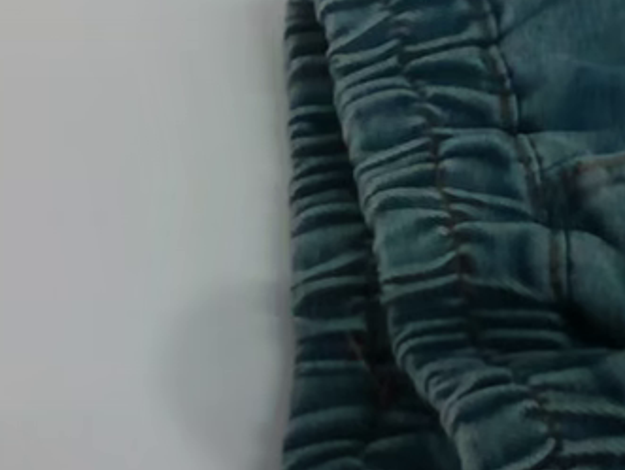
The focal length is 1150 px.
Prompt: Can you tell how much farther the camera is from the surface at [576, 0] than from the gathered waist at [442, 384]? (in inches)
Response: around 2.0 inches

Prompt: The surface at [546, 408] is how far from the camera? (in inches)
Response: around 8.8 inches

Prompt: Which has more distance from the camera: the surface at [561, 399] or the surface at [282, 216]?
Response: the surface at [282, 216]

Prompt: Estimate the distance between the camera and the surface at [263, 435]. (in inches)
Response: around 9.4 inches

